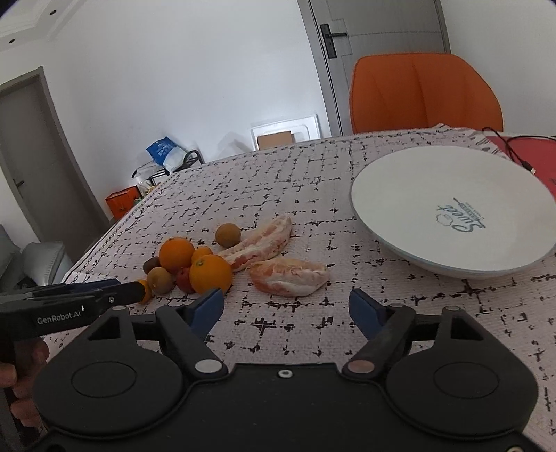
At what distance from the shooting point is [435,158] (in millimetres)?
258

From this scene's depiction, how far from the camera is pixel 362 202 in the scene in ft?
0.717

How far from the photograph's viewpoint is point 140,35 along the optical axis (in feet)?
4.311

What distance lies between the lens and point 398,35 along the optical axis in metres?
1.123

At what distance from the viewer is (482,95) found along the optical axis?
500 mm

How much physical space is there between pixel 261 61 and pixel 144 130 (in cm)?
114.5

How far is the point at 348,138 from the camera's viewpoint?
17.66 inches

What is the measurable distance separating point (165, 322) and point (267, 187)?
0.959ft

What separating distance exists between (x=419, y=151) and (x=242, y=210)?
8.95 inches

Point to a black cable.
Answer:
[526, 165]

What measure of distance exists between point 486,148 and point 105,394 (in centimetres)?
45.9

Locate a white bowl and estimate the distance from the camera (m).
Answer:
(452, 216), 0.211 m

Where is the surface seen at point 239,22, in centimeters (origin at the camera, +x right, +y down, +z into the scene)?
(-29.8, -132.6, 125.0)

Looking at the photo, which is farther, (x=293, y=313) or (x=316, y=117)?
(x=316, y=117)

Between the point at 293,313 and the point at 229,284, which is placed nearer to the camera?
the point at 293,313

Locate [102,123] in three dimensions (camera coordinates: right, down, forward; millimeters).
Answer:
(-1695, -987, 1808)

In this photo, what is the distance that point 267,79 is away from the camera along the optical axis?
1481mm

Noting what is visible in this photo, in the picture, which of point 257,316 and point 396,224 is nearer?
point 257,316

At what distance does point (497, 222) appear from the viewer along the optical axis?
183 millimetres
